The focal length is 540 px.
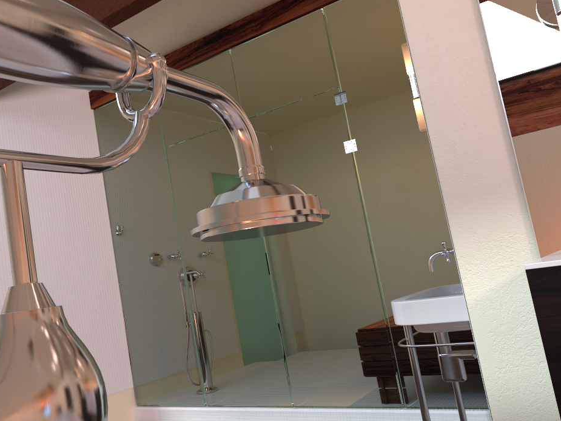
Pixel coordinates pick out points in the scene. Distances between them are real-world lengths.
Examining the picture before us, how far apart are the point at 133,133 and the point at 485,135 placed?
4.99ft

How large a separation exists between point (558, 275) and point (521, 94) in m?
0.61

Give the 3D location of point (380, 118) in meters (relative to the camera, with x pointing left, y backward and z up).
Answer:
(-0.53, -2.88, 0.49)

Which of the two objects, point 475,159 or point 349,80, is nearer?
point 475,159

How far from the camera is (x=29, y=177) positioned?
11.7 feet

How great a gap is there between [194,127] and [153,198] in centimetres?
59

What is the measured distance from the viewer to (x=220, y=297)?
345cm

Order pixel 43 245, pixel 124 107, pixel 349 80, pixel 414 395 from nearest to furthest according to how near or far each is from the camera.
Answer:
1. pixel 124 107
2. pixel 414 395
3. pixel 349 80
4. pixel 43 245

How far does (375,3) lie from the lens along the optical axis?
2.94 m

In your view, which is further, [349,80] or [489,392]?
[349,80]

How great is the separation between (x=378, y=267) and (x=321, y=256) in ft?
1.14

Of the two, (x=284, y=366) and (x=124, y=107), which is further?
(x=284, y=366)

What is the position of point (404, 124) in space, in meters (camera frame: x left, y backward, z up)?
(-0.65, -2.80, 0.45)

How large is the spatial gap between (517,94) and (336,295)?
5.61ft

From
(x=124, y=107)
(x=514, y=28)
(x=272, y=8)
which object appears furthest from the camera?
(x=272, y=8)

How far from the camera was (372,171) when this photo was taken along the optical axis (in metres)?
2.89

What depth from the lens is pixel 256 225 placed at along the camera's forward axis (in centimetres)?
25

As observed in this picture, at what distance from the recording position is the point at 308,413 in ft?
10.1

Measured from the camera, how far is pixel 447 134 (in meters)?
1.64

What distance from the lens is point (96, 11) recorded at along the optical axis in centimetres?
259

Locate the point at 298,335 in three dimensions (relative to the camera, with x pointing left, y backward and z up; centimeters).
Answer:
(-10, -313, -73)

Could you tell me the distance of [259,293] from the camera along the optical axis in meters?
3.28

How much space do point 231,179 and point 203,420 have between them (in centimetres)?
159
